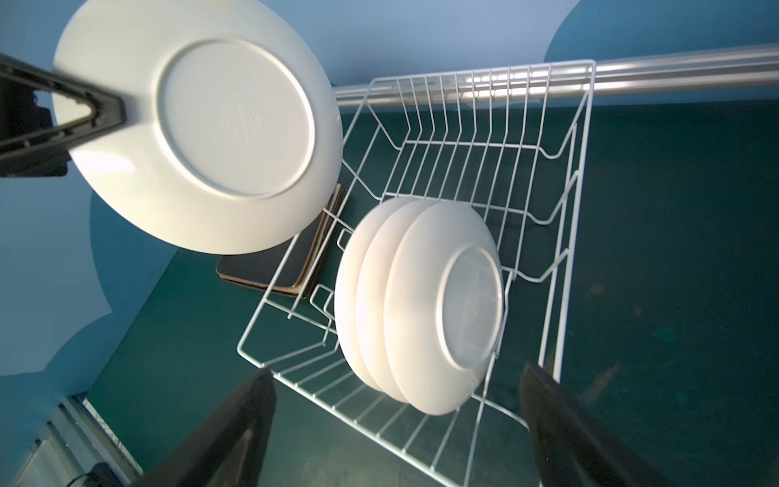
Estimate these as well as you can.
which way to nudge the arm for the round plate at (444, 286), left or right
right
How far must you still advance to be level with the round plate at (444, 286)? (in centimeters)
13.6
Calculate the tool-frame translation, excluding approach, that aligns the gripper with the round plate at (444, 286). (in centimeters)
4.7 to the right / 6.6 down
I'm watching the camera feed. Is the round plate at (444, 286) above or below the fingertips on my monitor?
Above
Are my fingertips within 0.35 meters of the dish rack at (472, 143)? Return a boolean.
False
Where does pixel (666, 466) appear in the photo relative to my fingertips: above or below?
Below
